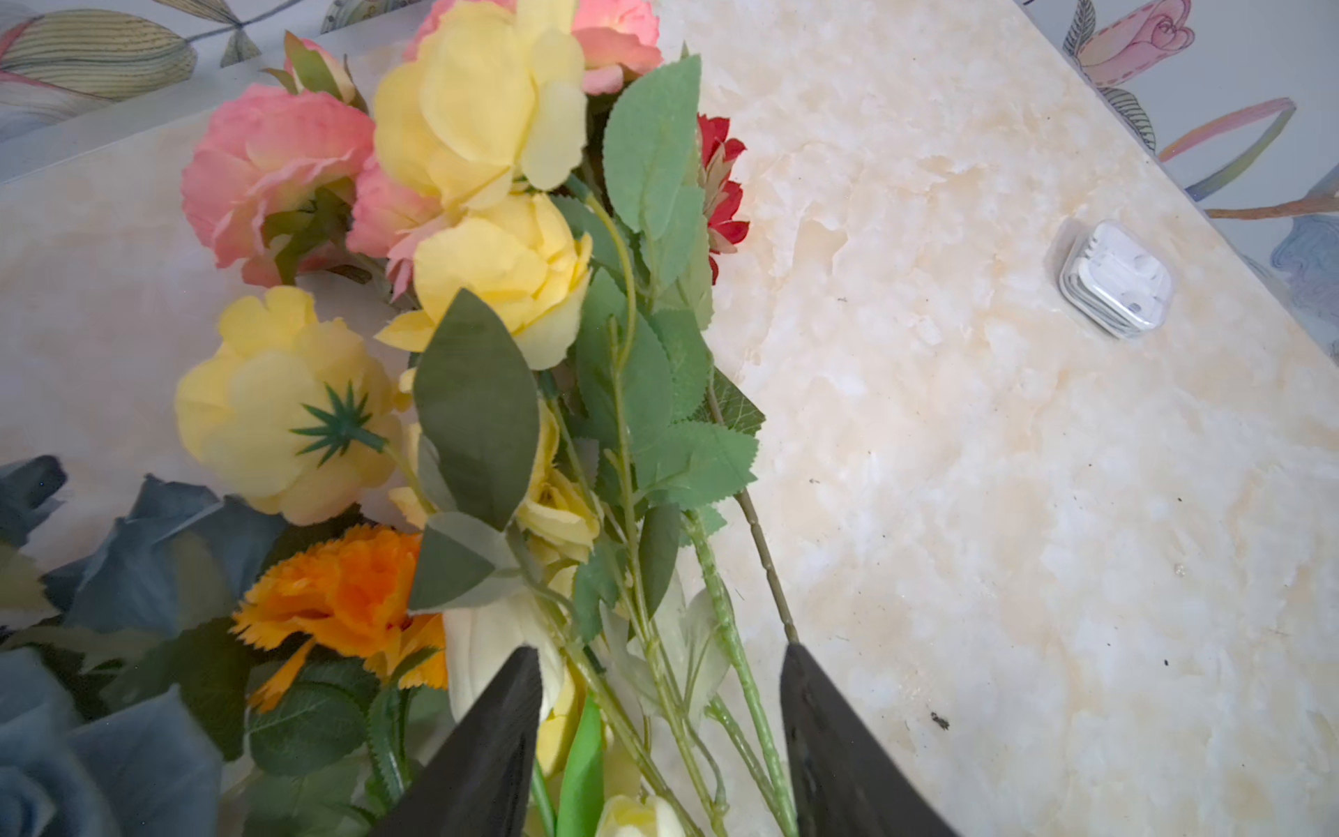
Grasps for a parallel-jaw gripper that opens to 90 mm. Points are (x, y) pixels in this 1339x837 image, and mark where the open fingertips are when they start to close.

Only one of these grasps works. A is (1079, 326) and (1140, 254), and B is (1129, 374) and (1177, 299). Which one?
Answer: A

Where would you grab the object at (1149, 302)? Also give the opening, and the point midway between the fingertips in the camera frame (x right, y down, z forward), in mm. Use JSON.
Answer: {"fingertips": [[1079, 213], [1160, 335]], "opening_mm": 90, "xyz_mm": [299, -83, 308]}

